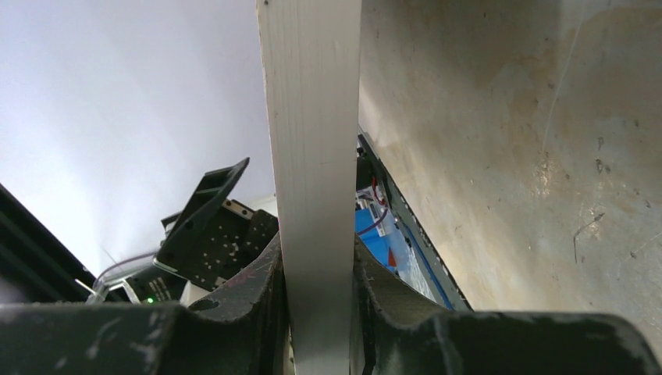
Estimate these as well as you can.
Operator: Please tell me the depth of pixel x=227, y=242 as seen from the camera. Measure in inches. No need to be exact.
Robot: 14
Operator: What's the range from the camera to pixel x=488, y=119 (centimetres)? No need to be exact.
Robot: 15
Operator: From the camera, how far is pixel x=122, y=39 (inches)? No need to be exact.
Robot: 29
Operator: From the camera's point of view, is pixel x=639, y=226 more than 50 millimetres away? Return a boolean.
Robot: True
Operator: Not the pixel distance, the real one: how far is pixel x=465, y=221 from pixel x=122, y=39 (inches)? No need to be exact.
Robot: 33
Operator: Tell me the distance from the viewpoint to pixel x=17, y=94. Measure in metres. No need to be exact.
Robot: 0.77
